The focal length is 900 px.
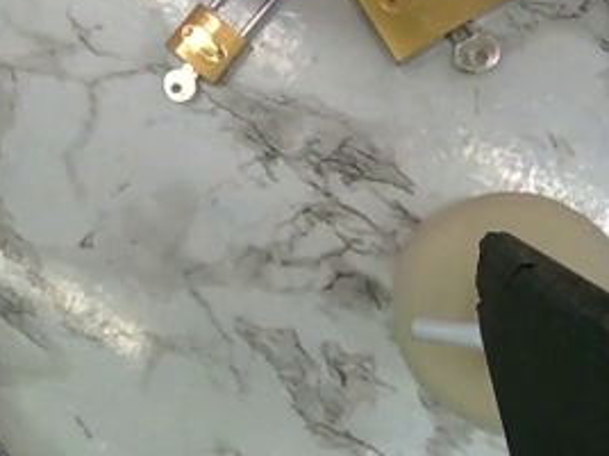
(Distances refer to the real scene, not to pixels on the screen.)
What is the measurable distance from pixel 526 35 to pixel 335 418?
0.192 metres

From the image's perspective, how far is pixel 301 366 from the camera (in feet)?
1.353

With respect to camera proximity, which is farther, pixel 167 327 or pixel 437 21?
pixel 167 327

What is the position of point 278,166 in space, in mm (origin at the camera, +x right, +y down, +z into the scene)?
(-12, -29, 411)

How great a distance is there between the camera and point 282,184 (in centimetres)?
41.1

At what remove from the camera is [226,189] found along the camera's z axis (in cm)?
41.4

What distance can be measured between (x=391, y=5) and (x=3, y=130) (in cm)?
19.5

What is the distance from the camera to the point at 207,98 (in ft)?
1.358

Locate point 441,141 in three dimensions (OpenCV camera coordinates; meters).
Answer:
(0.061, -0.039, 0.404)

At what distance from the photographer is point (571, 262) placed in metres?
0.280

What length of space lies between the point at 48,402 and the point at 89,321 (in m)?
0.043

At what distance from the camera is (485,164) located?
40.2cm

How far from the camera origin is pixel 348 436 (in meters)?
0.411

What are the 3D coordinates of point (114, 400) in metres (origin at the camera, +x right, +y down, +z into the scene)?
(-0.089, 0.080, 0.421)

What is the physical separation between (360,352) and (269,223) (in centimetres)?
7.1

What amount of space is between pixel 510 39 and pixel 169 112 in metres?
0.160

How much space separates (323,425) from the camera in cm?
41.2

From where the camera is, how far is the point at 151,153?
1.368ft

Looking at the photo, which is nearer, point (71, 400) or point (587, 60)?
point (587, 60)

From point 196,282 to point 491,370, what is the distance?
0.930 ft
